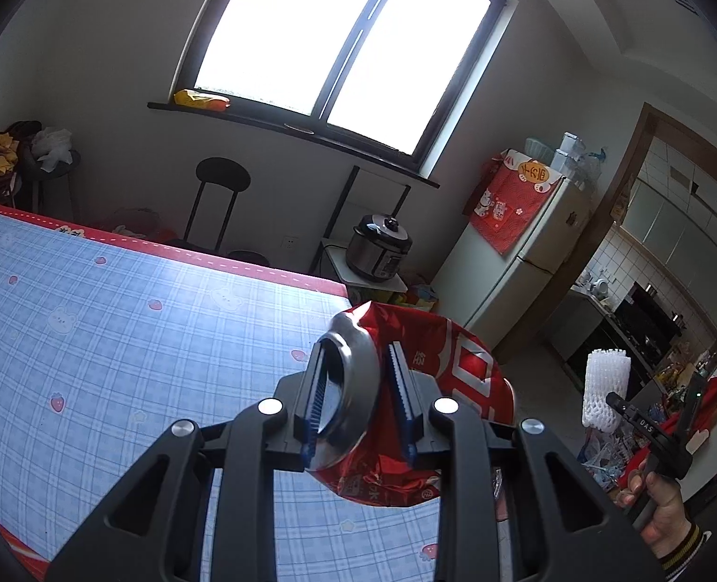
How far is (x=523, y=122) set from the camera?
1442 mm

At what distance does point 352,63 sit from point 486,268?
1307 mm

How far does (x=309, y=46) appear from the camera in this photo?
98.6cm

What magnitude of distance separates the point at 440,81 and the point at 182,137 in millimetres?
1410

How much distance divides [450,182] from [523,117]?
0.732 meters

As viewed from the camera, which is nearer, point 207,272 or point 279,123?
point 207,272

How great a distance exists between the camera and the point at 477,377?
13.6cm

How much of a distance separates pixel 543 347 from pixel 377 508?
10.619 feet

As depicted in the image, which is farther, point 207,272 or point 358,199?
point 358,199

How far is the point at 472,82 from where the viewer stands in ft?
4.110

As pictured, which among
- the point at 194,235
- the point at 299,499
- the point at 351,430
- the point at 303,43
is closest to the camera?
the point at 351,430

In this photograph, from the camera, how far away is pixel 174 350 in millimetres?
369

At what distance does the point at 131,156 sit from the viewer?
0.888 metres

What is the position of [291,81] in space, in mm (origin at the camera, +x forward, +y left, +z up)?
(1091, 318, 992)

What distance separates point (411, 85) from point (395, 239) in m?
0.917

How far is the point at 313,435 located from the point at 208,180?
47.25 inches

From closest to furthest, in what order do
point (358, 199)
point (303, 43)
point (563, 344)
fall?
point (303, 43) → point (358, 199) → point (563, 344)

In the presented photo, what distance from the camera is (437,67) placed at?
4.080ft

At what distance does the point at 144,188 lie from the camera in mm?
1012

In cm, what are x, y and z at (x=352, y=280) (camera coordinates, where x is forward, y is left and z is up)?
(133.5, 2.8, 4.8)

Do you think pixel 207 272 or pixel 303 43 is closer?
pixel 207 272

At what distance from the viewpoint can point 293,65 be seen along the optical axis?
1.032m

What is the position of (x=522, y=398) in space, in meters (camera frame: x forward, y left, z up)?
(1.879, -1.269, -0.840)
